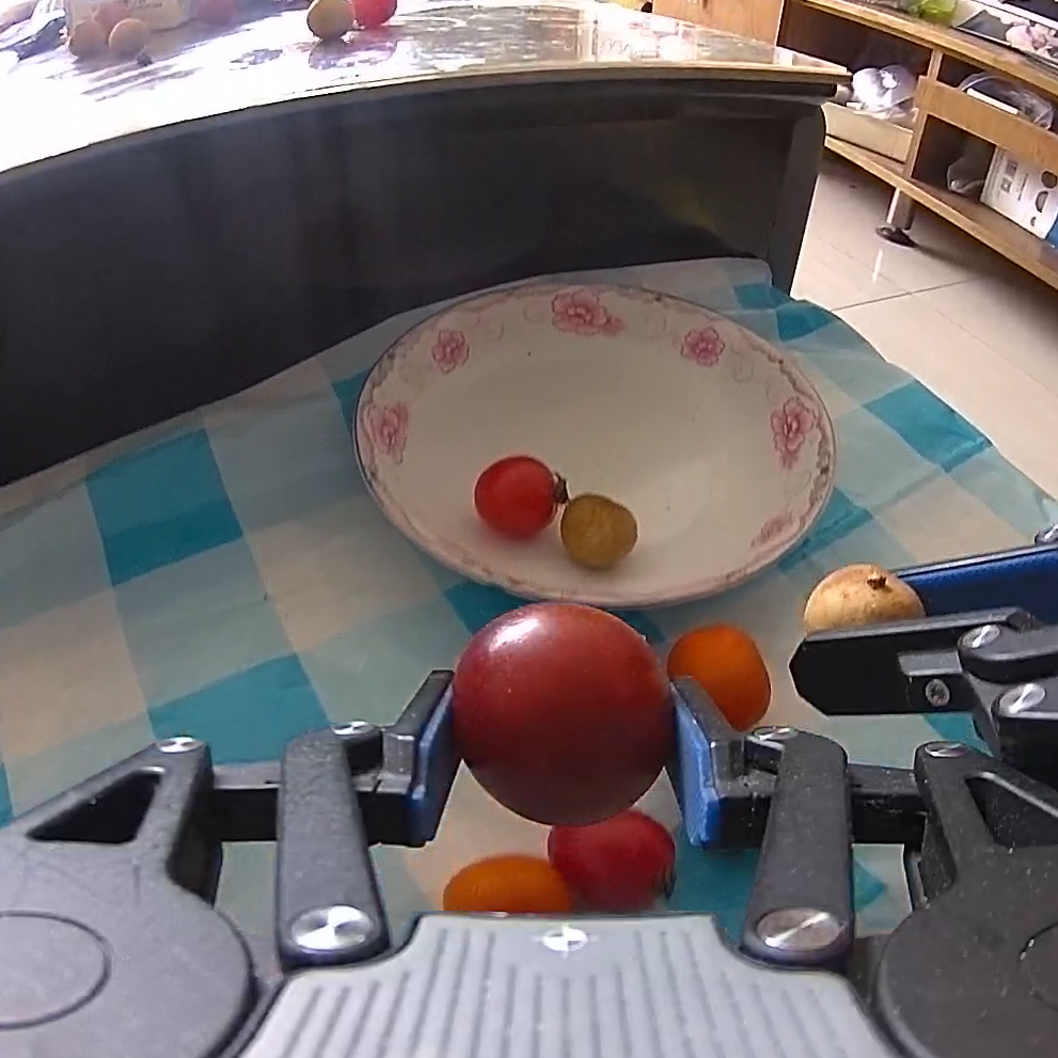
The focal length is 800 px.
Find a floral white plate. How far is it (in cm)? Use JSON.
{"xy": [648, 399], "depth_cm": 34.3}
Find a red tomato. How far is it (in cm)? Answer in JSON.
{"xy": [565, 703], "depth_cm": 12.6}
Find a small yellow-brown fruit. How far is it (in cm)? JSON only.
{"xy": [850, 597], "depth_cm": 16.1}
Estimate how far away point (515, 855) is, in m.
0.193
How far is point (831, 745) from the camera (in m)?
0.101
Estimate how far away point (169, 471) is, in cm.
29.4
